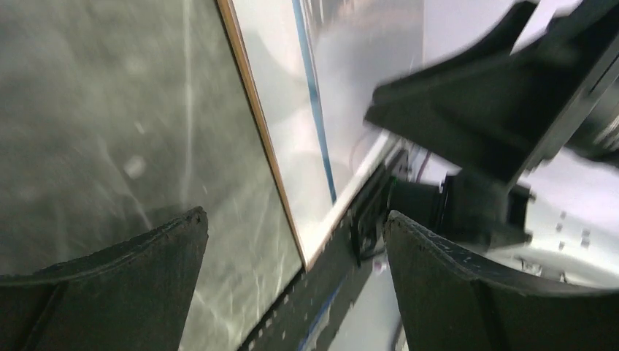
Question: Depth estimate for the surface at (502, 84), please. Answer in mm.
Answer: 147 mm

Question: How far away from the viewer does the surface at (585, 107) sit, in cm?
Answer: 13.8 cm

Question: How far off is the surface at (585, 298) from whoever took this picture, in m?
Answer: 0.043 m

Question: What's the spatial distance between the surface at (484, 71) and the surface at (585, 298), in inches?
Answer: 5.2 in

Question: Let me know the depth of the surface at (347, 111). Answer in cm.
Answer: 28.8 cm

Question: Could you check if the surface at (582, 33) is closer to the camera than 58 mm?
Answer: nope

